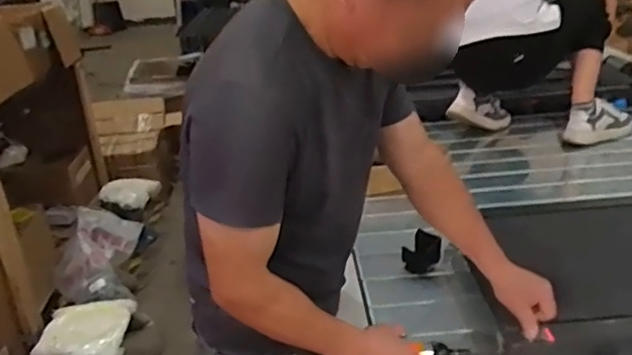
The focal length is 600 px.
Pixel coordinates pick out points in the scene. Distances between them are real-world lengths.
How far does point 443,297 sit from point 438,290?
44 millimetres

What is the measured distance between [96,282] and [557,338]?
1.95 meters

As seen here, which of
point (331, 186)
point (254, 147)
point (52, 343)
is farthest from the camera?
point (52, 343)

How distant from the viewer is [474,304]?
1193mm

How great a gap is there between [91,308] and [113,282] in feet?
1.23

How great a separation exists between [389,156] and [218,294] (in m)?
0.40

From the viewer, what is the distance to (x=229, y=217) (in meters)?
0.80

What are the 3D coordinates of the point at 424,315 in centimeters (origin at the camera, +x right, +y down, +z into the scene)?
(20.9, 26.7, 115.0)

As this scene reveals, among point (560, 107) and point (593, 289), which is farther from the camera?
point (560, 107)

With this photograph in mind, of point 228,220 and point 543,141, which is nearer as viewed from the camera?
point 228,220

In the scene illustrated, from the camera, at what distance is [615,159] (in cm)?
208.6

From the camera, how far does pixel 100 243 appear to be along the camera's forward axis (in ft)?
8.67

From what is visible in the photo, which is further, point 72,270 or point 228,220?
point 72,270

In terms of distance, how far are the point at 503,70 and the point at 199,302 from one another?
1573 mm

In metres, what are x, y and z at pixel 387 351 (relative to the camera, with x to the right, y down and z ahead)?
(0.115, 0.278, 0.944)

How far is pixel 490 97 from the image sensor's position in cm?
221.7

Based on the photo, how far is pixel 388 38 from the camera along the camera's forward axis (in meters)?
0.77

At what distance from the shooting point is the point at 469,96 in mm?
2199

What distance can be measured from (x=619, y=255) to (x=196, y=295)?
2.625 ft

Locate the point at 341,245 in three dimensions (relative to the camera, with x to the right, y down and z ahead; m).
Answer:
(0.043, 0.116, 1.013)

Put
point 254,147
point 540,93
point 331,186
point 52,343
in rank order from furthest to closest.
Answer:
point 540,93
point 52,343
point 331,186
point 254,147

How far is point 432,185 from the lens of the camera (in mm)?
1058

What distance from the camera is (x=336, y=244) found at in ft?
3.27
